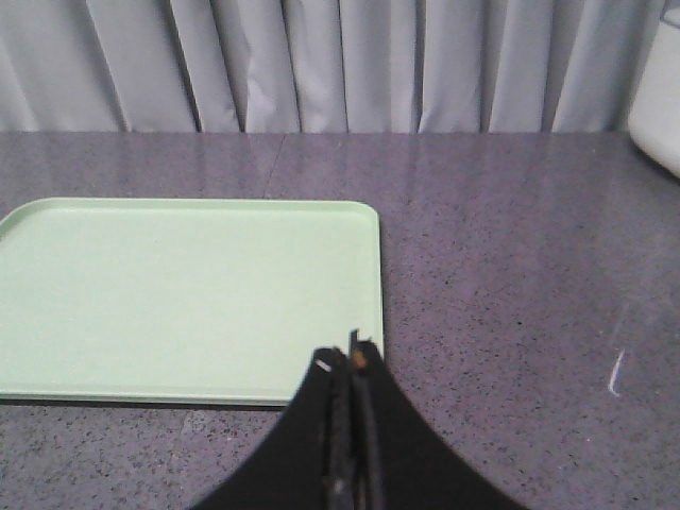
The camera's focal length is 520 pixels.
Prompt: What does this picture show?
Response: An empty pale green tray lies on a dark speckled surface in front of a light grey curtain or panelled backdrop, with dark gripper fingers at the bottom and part of a white object at the right edge.

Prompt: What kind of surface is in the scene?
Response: A dark, speckled, stone-like surface

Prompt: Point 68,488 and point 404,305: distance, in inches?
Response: About 10.1 in apart.

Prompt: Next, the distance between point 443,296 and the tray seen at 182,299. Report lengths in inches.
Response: About 8.4 in.

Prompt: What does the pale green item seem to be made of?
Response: It seems to be made of plastic.

